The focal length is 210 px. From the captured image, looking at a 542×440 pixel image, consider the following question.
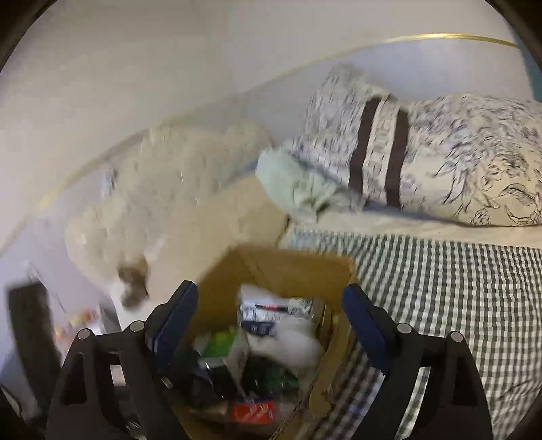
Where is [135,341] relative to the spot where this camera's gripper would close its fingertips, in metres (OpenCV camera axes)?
(-0.054, 0.008, -0.069)

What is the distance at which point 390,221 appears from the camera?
1.609 ft

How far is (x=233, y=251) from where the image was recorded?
0.363 m

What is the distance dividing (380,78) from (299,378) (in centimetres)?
127.2

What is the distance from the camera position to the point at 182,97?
1154mm

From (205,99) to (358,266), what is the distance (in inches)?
58.61

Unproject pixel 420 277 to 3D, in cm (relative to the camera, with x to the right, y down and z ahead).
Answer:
(27.8, 9.3, 30.9)

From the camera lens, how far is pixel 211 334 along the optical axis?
0.289 m

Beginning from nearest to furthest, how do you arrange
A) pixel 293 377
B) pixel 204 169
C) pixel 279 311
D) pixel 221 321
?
pixel 293 377, pixel 279 311, pixel 221 321, pixel 204 169

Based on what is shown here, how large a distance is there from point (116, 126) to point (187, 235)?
0.984m

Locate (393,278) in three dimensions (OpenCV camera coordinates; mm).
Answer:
(233, 97, 341)

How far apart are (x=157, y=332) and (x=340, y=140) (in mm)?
560

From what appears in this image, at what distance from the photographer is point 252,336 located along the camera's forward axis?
0.284 metres

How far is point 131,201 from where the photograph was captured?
3.065ft

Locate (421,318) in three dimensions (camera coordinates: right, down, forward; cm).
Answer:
(23.9, 14.5, 24.6)

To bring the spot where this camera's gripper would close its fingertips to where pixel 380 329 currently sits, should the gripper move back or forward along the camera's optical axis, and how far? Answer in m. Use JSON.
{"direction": "back", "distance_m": 0.057}

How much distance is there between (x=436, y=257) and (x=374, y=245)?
14.6 cm

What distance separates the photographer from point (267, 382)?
0.215m

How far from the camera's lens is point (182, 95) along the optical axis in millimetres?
1148

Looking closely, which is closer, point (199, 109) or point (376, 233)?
point (376, 233)

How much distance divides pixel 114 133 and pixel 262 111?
1089mm

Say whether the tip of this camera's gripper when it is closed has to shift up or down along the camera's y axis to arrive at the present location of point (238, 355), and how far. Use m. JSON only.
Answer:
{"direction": "down", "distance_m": 0.135}

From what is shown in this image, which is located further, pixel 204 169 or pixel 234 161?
pixel 234 161

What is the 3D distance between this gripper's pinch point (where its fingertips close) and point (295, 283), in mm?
182

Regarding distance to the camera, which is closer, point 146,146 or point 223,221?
point 223,221

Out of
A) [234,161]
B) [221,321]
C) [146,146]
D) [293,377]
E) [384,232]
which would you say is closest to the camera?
[293,377]

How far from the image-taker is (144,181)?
3.225 feet
